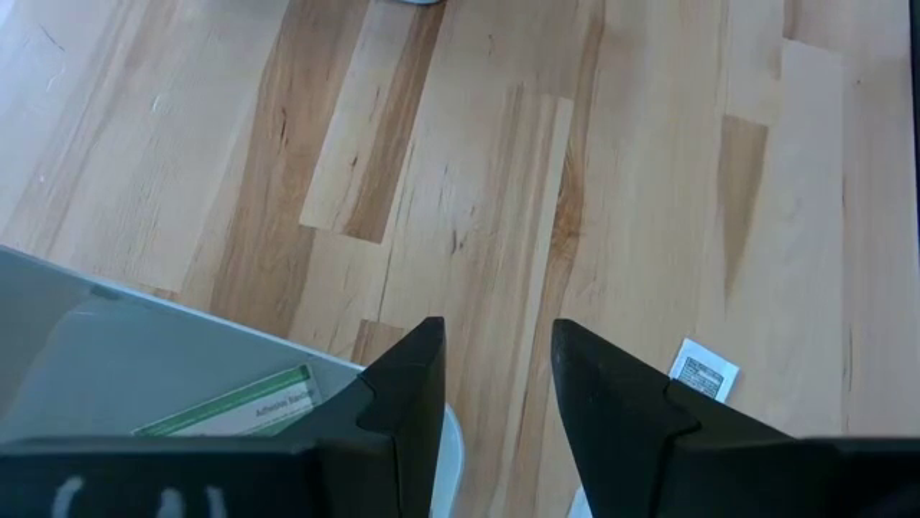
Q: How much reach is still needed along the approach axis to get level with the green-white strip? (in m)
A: 0.079
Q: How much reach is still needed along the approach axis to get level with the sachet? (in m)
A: 0.113
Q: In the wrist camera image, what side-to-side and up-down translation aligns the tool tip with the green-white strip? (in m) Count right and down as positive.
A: -0.117, 0.078
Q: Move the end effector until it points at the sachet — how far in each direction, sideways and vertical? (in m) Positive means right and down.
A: 0.116, 0.085
